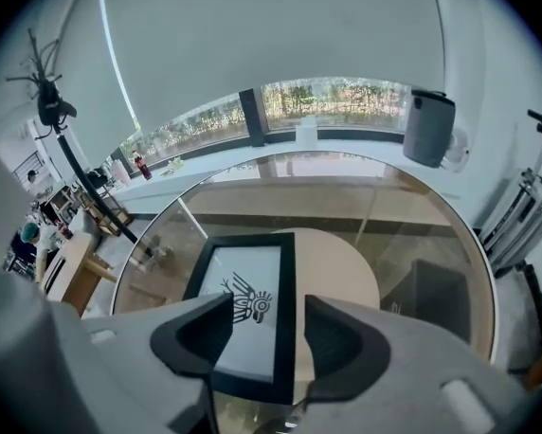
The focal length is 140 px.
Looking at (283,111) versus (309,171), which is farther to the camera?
(283,111)

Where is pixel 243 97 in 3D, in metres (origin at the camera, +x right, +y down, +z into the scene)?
(-0.132, -0.579, 0.570)

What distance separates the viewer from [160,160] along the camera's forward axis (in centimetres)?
104.4

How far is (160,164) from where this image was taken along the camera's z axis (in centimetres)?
102.8

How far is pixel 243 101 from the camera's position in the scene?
1.947 feet

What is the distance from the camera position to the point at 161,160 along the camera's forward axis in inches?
40.58

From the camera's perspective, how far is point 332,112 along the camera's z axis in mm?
683

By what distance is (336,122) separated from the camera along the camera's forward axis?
70.8cm

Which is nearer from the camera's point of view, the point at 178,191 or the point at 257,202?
the point at 257,202

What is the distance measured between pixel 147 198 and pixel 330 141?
4.351 feet

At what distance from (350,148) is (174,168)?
3.354 ft

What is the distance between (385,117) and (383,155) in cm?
43.2

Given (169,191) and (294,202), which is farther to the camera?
(169,191)

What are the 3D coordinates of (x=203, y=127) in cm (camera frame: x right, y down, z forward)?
(-46.7, -62.6, 85.0)

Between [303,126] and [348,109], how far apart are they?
397mm

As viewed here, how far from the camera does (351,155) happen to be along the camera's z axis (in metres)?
0.330

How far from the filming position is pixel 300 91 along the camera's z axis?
633mm
